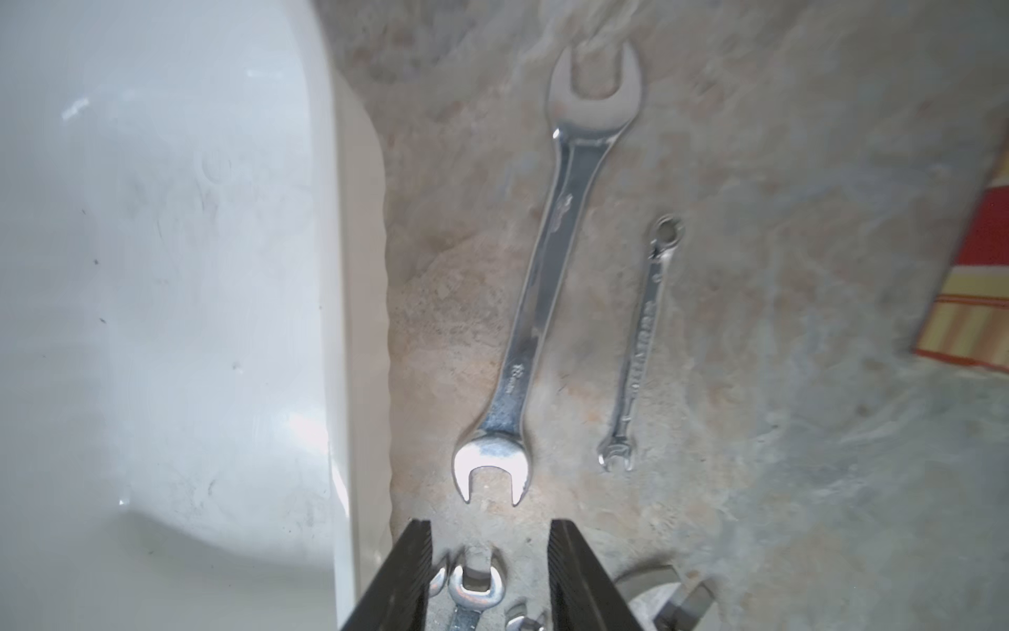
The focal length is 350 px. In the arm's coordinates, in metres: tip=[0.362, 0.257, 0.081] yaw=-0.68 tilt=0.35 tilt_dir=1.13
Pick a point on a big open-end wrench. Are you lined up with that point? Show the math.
Big open-end wrench: pixel (547, 274)
Where the gripper would land: (508, 427)
Offset right in the picture ≈ 0.017 m
Offset up in the picture ≈ 0.064 m
Picture right, in the arm's axes = (cos(yaw), sin(yaw)) = (cos(-0.68), sin(-0.68)) = (0.778, -0.629)
Picture up, in the arm's axes = (-sin(yaw), cos(yaw)) = (0.629, 0.778)
Move = offset right * picture right + offset up * picture up = 0.017 * (0.778, -0.629) + 0.064 * (0.629, 0.778) = (0.053, 0.039) m
Target = tip + move = (0.362, 0.257) + (0.053, 0.039) = (0.415, 0.296) m
Distance to move = sqrt(0.053^2 + 0.039^2) = 0.066 m
Lined up (within 0.02 m)? 0.066 >= 0.02, so no
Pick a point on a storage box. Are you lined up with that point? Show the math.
Storage box: pixel (164, 274)
Where the gripper would land: (508, 427)
Offset right in the picture ≈ -0.157 m
Offset up in the picture ≈ 0.064 m
Picture right, in the arm's axes = (cos(yaw), sin(yaw)) = (cos(-0.68), sin(-0.68)) = (0.778, -0.629)
Picture up, in the arm's axes = (-sin(yaw), cos(yaw)) = (0.629, 0.778)
Move = offset right * picture right + offset up * picture up = -0.157 * (0.778, -0.629) + 0.064 * (0.629, 0.778) = (-0.082, 0.149) m
Target = tip + move = (0.362, 0.257) + (-0.082, 0.149) = (0.280, 0.406) m
Distance to move = sqrt((-0.082)^2 + 0.149^2) = 0.170 m
Lined up (within 0.02 m)? 0.170 >= 0.02, so no
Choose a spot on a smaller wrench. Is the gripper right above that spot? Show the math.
Smaller wrench: pixel (642, 345)
Where the gripper would land: (508, 427)
Offset right in the picture ≈ 0.056 m
Offset up in the picture ≈ 0.037 m
Picture right, in the arm's axes = (cos(yaw), sin(yaw)) = (cos(-0.68), sin(-0.68)) = (0.778, -0.629)
Picture up, in the arm's axes = (-sin(yaw), cos(yaw)) = (0.629, 0.778)
Move = offset right * picture right + offset up * picture up = 0.056 * (0.778, -0.629) + 0.037 * (0.629, 0.778) = (0.067, -0.006) m
Target = tip + move = (0.362, 0.257) + (0.067, -0.006) = (0.429, 0.251) m
Distance to move = sqrt(0.067^2 + (-0.006)^2) = 0.067 m
Lined up (within 0.02 m)? 0.067 >= 0.02, so no
